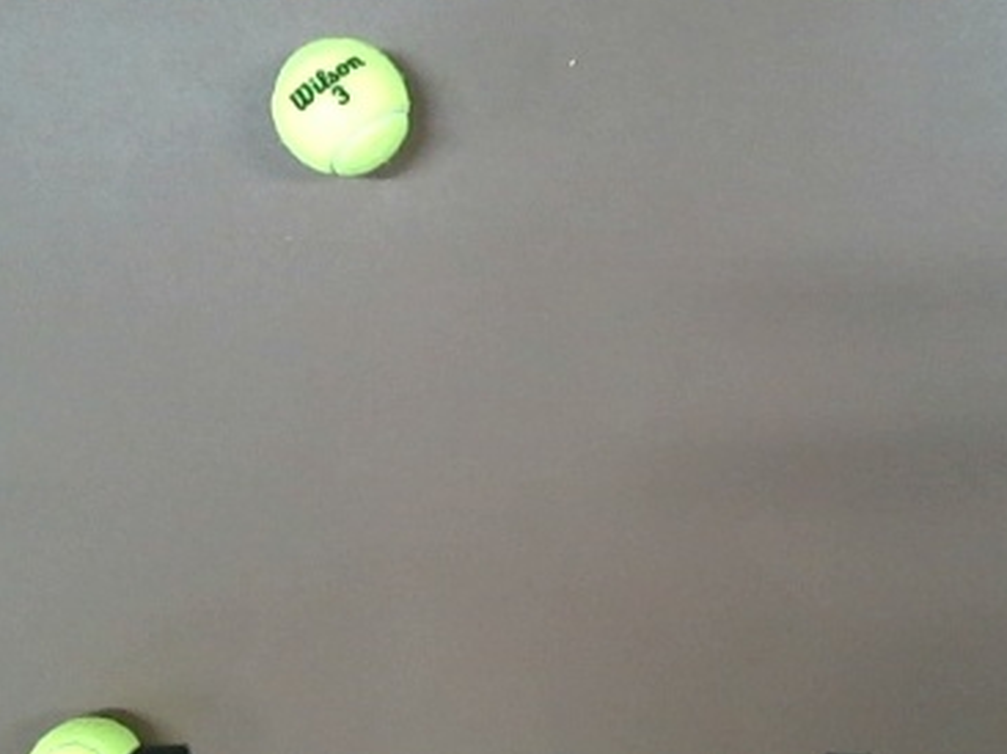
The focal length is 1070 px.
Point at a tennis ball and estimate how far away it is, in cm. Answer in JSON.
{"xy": [337, 103], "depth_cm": 52.0}
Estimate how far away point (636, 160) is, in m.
0.588
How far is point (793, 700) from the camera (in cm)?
66.4
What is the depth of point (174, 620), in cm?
64.3
